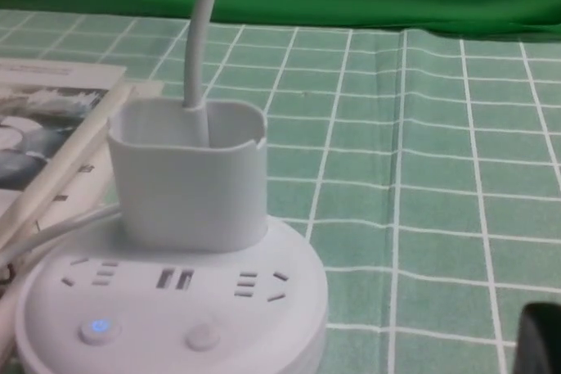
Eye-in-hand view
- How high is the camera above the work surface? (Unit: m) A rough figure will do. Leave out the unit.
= 0.25
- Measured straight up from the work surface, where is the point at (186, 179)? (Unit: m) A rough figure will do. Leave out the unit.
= 0.07
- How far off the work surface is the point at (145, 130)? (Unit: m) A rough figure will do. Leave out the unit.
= 0.08
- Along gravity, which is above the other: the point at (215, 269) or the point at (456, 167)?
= point at (215, 269)
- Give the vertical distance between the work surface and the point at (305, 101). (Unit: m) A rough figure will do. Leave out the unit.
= 0.00
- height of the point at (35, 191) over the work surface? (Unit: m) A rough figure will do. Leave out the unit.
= 0.03
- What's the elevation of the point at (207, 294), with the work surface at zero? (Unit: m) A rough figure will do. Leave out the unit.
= 0.03
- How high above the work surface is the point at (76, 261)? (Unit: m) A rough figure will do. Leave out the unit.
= 0.03
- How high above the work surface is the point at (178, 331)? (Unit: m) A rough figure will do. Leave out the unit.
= 0.03
